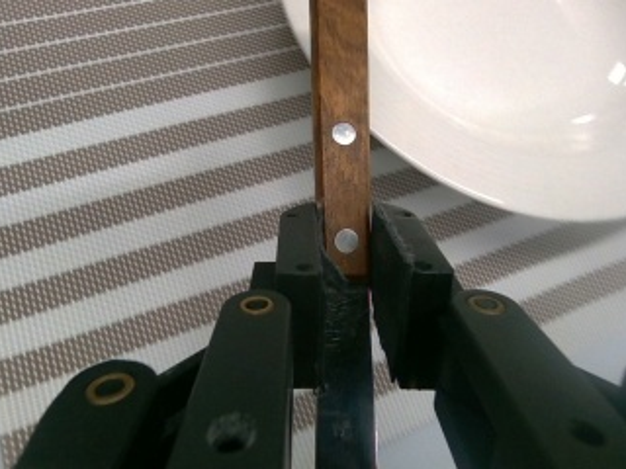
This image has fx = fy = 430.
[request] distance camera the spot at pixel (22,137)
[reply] Around 15.8 centimetres
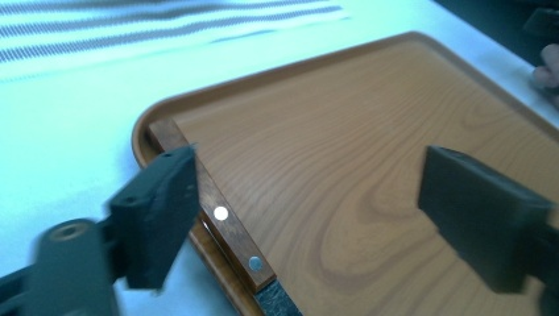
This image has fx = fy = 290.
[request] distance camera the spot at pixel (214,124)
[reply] Around 17.5 centimetres
